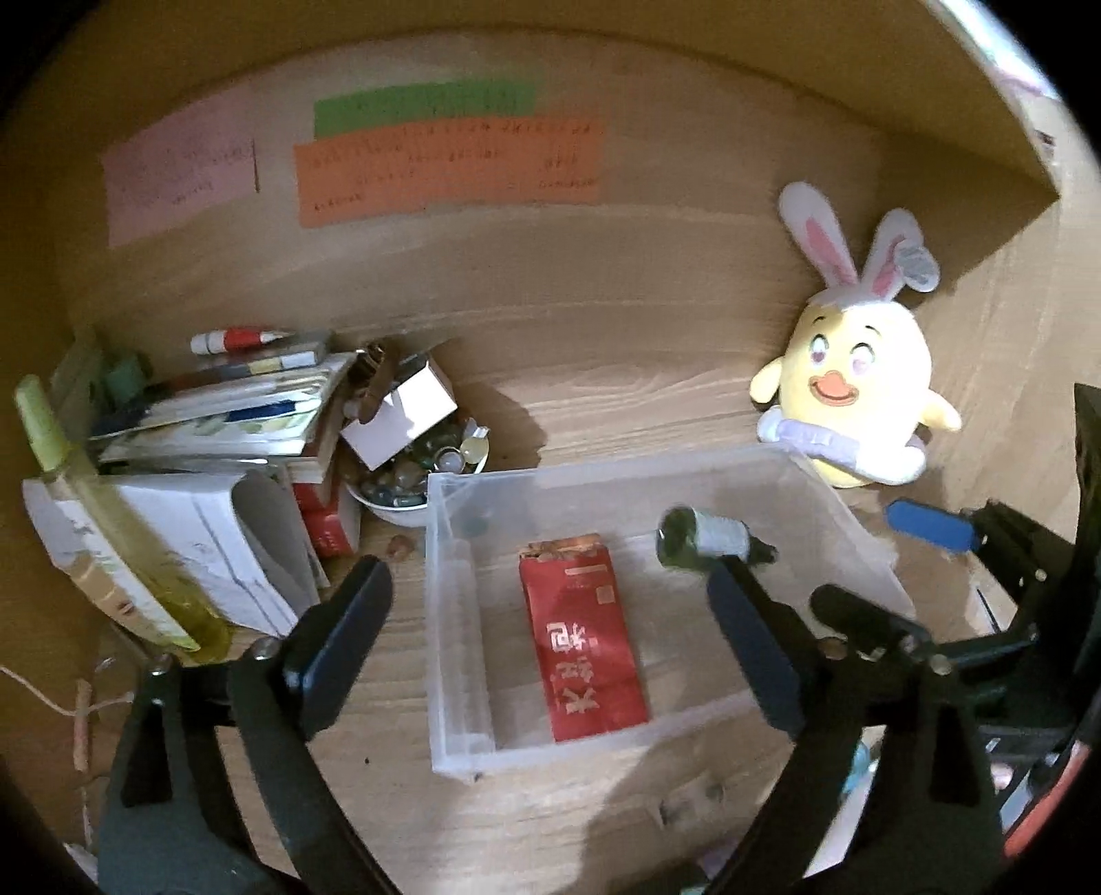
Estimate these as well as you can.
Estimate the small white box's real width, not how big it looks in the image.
34 mm.
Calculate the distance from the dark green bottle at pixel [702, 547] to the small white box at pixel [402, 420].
199 mm.
